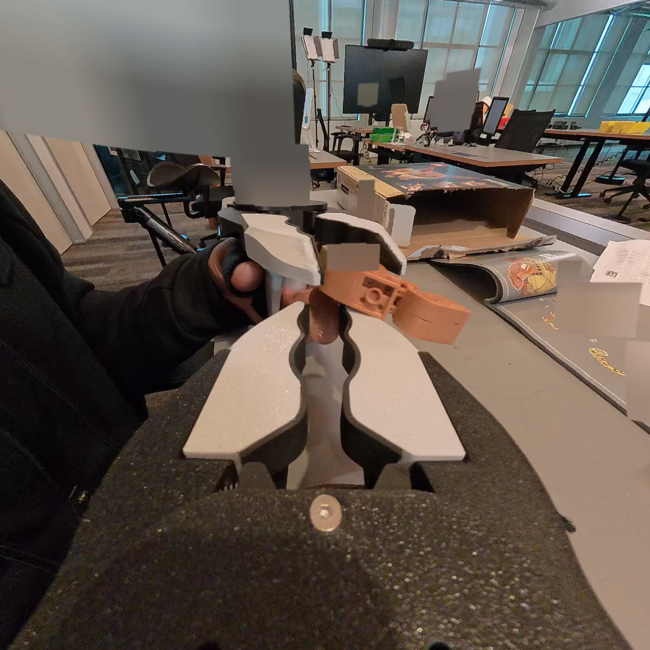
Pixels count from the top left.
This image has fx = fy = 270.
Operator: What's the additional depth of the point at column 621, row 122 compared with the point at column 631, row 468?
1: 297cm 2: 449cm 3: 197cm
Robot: 1
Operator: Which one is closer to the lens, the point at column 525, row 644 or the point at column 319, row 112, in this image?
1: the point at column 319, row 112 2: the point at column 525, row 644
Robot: 2
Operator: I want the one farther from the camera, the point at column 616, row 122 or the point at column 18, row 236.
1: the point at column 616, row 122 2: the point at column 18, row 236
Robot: 1
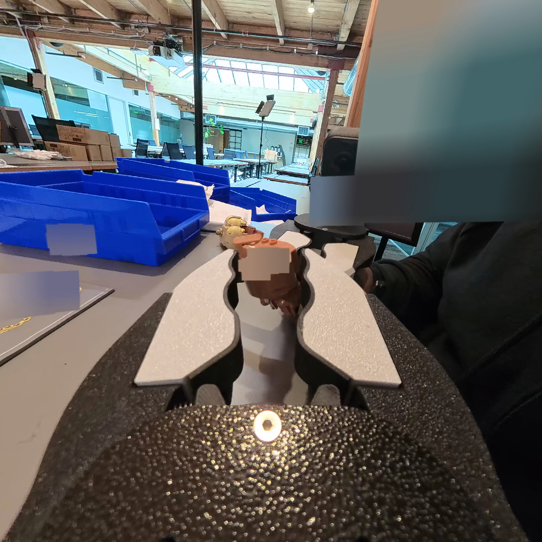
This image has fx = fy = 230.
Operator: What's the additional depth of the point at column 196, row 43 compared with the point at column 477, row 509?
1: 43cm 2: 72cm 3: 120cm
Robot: 3
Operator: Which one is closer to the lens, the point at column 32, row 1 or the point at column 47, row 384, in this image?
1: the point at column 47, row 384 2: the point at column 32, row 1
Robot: 1
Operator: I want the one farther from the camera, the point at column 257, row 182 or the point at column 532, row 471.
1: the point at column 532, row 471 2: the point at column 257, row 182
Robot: 2
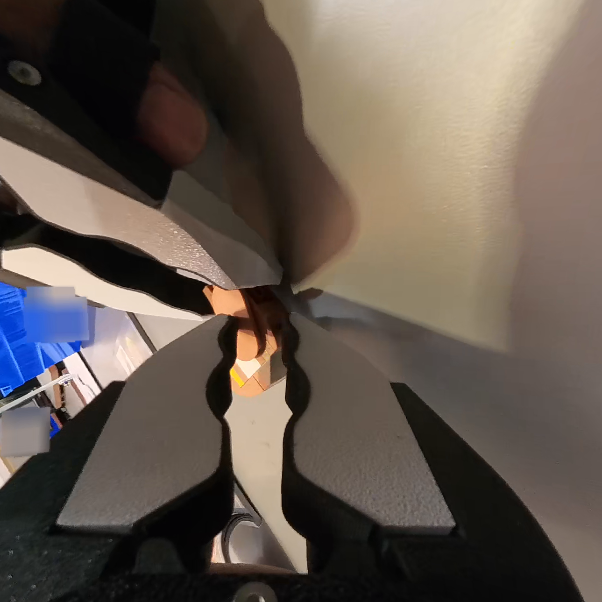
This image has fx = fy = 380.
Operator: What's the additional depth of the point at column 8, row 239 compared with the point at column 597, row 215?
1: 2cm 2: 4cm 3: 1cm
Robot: 2
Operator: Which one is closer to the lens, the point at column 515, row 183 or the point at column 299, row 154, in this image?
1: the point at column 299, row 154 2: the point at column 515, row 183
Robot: 2
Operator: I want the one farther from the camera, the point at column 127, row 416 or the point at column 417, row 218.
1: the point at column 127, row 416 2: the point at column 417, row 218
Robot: 2
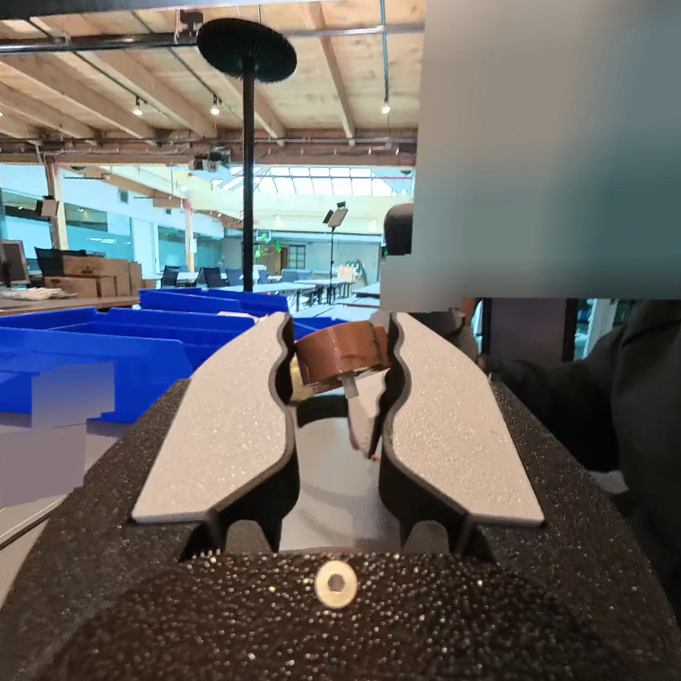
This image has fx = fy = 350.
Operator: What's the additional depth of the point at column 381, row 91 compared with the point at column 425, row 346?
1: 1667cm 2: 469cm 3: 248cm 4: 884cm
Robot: 2
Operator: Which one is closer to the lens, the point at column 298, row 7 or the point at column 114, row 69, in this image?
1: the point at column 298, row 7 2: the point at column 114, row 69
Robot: 1
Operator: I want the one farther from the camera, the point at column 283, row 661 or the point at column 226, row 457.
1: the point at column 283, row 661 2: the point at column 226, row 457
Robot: 2
